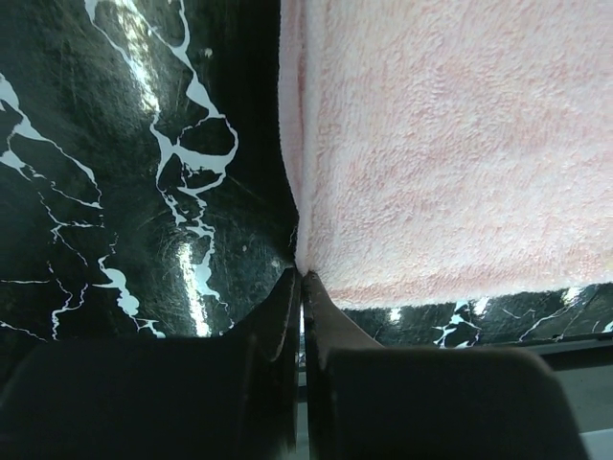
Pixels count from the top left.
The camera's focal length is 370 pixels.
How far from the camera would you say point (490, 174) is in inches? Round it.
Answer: 5 inches
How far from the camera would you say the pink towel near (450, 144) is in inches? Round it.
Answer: 5 inches
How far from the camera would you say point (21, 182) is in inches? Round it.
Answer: 5 inches
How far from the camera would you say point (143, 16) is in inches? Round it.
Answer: 4 inches
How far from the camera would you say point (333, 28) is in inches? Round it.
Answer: 4 inches
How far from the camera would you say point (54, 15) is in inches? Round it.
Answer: 4 inches
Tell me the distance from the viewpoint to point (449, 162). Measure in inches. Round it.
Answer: 5 inches
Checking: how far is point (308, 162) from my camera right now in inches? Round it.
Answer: 5 inches
